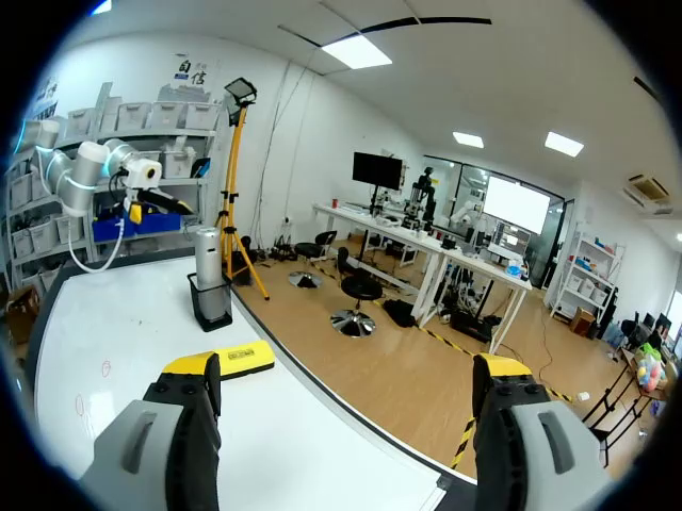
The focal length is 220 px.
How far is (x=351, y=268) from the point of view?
2.648m

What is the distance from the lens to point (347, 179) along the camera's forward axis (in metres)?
3.620

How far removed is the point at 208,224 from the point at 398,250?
281.3 centimetres

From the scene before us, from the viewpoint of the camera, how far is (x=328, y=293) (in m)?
2.217

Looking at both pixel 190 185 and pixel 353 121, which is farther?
pixel 353 121

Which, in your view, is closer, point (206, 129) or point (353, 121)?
point (206, 129)

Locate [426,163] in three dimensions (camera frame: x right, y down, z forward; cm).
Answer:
(205.3, -249.7, 513.6)

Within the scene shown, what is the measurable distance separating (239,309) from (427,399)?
4.108 ft

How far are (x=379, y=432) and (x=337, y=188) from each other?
3550 millimetres

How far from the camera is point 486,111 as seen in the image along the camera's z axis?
7.293 feet

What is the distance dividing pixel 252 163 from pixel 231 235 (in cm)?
108.5

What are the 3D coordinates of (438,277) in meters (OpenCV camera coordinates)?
(0.796, 0.145, 1.837)

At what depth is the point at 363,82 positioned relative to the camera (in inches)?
99.06

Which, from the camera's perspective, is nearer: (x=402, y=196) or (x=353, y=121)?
(x=353, y=121)

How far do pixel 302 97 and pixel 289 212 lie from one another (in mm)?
1642

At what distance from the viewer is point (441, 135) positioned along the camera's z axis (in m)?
3.999

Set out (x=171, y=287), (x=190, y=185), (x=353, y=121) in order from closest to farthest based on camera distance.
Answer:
(x=171, y=287) < (x=190, y=185) < (x=353, y=121)

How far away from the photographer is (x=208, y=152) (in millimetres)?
1637

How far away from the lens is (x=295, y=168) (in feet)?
9.182

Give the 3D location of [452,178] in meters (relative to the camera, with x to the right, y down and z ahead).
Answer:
(2.574, -2.009, 4.796)

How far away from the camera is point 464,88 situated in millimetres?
1904

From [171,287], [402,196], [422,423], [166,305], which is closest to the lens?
[166,305]

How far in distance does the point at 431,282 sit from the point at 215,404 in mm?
2005
